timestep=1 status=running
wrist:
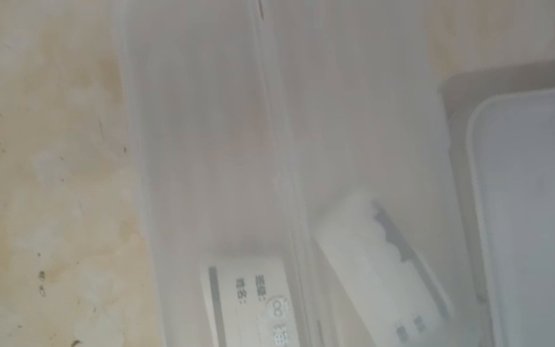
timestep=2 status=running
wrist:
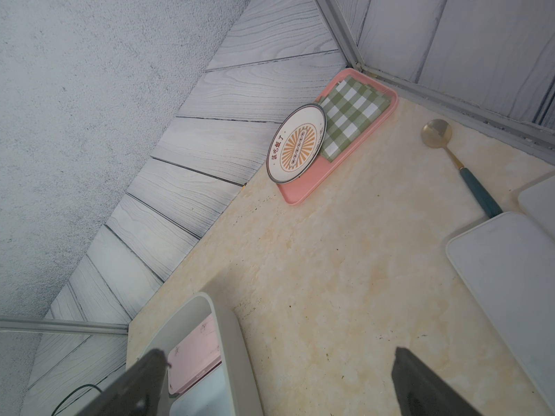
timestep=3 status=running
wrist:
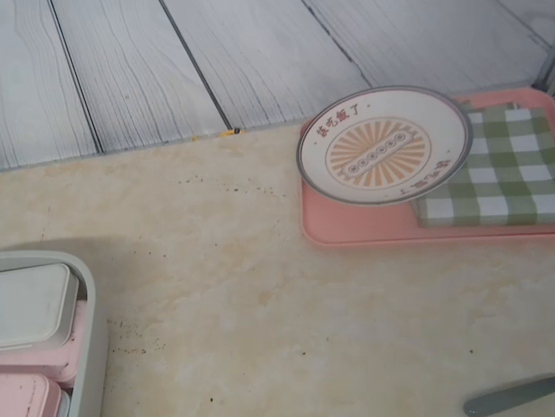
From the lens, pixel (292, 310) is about 42.2 centimetres away.
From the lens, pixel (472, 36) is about 55.3 centimetres away.
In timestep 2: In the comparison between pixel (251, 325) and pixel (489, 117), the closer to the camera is pixel (489, 117).
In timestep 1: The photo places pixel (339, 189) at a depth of 23.0 centimetres.
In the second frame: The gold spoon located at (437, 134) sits 37.9 centimetres from the camera.
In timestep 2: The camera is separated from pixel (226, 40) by 51.6 centimetres.
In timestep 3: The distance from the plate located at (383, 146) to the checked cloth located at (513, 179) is 13.5 centimetres.
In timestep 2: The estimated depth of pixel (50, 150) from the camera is 50.4 centimetres.
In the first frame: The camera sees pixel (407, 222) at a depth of 23.5 centimetres.
